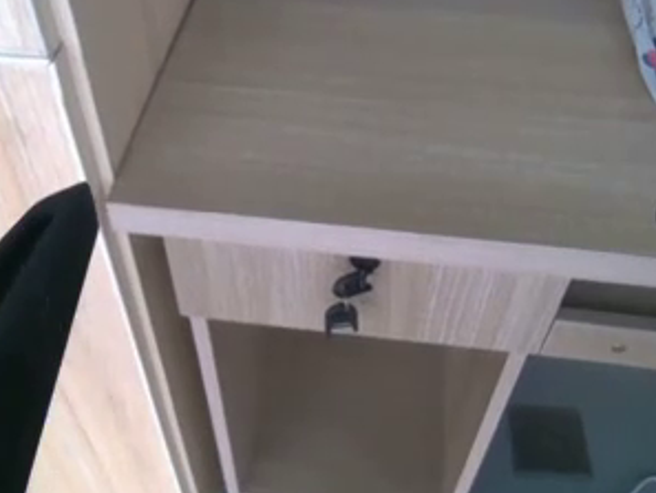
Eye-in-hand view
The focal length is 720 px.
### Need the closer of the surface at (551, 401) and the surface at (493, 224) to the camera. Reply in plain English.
The surface at (493, 224) is in front.

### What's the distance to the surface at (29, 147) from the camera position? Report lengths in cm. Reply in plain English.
Approximately 42.7 cm.

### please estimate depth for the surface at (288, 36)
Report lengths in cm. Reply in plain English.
Maybe 56.9 cm.

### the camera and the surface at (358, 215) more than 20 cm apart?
Yes

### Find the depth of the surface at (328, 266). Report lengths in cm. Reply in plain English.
49.5 cm or so.

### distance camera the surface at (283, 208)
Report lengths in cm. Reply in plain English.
It's roughly 45.5 cm from the lens.

